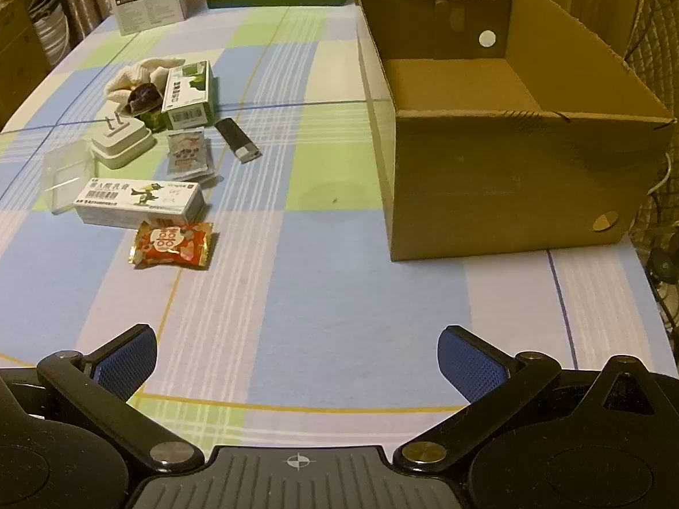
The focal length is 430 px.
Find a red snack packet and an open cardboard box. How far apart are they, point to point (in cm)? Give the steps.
Red snack packet: at (173, 245), depth ≈ 33.7 cm
Open cardboard box: at (500, 173), depth ≈ 25.1 cm
Gap in the image plane ≈ 23.3 cm
Depth gap = 33.7 − 25.1 = 8.6 cm
Straight-line distance = √(gap in the image plane² + depth gap²) = √(23.3² + 8.6²) = 24.8 cm
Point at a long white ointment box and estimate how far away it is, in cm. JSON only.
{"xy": [141, 202], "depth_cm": 36.1}
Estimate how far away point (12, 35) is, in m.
1.127
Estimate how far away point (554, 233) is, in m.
0.290
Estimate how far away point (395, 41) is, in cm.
50.8
